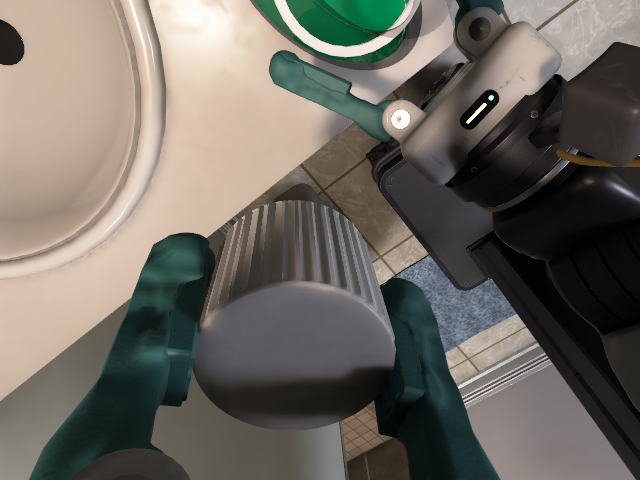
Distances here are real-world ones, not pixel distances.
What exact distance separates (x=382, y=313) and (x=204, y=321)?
0.038m

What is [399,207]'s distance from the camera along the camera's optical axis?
40.57 inches

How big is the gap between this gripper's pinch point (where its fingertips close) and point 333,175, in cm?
113.9

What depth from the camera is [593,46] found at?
3.633 ft

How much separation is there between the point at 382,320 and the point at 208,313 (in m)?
0.037

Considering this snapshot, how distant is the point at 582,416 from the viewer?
1363 mm

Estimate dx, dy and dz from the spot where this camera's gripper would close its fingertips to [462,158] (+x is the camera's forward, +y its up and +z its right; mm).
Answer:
(71, 52, 73)

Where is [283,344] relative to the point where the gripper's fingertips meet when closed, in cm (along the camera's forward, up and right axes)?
(-3.1, -0.8, 0.0)

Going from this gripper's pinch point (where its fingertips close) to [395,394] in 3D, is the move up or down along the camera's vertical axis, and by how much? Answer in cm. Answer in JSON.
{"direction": "down", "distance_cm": 1.9}

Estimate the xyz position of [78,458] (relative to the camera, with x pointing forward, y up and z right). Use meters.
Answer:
(0.060, -0.031, -0.034)

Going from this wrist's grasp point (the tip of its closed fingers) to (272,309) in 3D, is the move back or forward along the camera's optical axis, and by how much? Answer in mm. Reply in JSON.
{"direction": "back", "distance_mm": 36}

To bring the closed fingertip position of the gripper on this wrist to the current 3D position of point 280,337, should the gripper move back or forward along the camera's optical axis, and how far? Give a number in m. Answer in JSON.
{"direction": "back", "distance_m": 0.032}

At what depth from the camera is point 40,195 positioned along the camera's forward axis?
0.416 m

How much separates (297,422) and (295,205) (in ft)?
0.181

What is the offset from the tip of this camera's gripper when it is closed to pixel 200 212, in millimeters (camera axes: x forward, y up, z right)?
(232, 38, -92)

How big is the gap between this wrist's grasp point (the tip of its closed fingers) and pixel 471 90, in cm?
12.3

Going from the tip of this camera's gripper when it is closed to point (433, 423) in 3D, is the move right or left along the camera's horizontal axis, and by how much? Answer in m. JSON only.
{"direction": "right", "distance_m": 0.031}

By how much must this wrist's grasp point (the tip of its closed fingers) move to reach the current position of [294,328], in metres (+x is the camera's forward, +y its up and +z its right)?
(-0.033, -0.004, 0.003)

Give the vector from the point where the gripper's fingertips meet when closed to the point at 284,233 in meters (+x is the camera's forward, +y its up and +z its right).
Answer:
(-0.021, 0.016, -0.001)

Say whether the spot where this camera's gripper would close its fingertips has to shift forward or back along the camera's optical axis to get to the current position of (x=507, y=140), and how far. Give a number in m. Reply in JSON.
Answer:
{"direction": "forward", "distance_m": 0.058}
